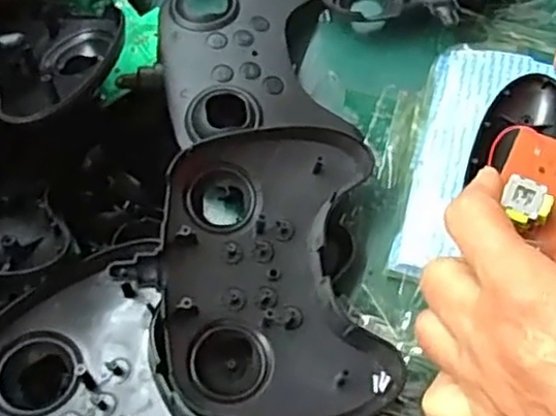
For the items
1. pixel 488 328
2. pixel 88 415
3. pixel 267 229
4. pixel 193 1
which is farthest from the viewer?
pixel 193 1

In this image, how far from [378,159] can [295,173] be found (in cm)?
4.7

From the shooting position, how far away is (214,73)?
328 mm

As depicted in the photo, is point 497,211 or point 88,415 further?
point 88,415

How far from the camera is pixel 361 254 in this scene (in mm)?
319

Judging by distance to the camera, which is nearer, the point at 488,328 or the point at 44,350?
the point at 488,328

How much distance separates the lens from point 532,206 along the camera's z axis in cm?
26.9

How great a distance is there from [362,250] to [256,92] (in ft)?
0.289

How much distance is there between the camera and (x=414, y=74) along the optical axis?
350 millimetres

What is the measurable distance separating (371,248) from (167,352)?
10.1cm

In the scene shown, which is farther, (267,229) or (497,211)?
(267,229)

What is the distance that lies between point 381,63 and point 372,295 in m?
0.124

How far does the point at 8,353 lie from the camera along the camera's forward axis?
29.2cm

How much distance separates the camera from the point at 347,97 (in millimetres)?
356

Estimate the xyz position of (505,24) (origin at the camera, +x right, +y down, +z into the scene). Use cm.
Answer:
(12.1, -9.7, 35.2)

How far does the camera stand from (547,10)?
35.3cm

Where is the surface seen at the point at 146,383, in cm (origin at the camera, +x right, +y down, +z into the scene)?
(-4.9, 6.6, 28.6)

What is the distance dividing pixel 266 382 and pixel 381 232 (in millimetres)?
86

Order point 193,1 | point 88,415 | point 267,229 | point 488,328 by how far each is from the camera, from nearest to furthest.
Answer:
point 488,328 < point 88,415 < point 267,229 < point 193,1

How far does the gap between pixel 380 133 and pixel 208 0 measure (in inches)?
4.36

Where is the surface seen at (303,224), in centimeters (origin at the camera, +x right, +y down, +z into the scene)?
(1.2, 0.7, 31.2)

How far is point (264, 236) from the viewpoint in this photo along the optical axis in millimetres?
308

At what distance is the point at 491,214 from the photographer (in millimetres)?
245
